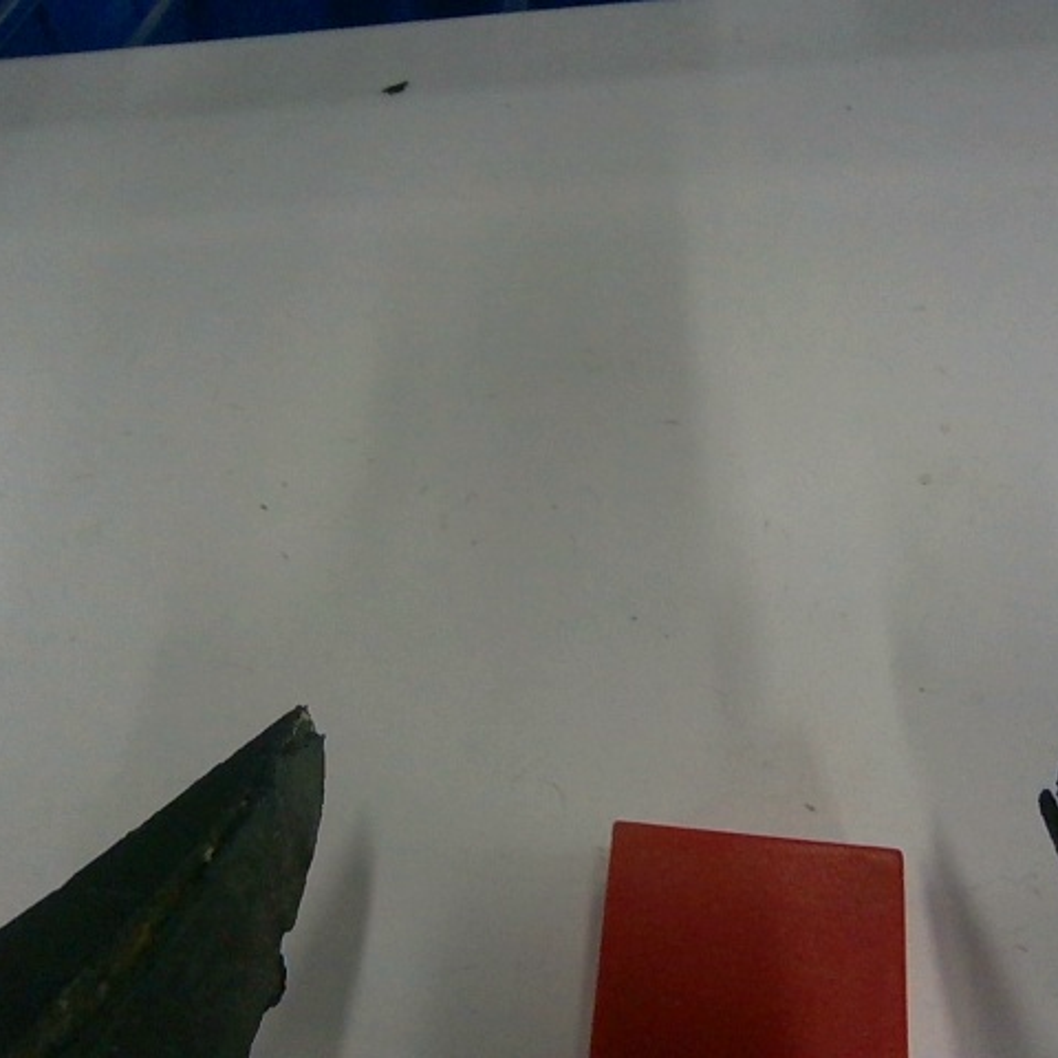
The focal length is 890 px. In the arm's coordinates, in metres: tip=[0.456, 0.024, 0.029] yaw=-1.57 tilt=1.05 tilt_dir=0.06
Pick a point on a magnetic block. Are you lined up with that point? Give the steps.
Magnetic block: at (750, 935)
Spot straight below the gripper: (695, 831)
Error right in the image ≈ 0.006 m
Error up in the image ≈ -0.018 m
Image right, in the arm's axes = (cos(yaw), sin(yaw)) = (cos(-1.57), sin(-1.57)) = (0.001, -1.000)
Image up, in the arm's axes = (-sin(yaw), cos(yaw)) = (1.000, 0.001)
Move = error right × image right + error up × image up = 0.006 × (0.001, -1.000) + (-0.018) × (1.000, 0.001) = (-0.018, -0.006) m
New position = tip + move = (0.456, 0.024) + (-0.018, -0.006) = (0.438, 0.018) m
Length of the move = √((-0.018)² + (-0.006)²) = 0.019 m
Lined up (within 0.02 m)? 0.019 < 0.02, so yes
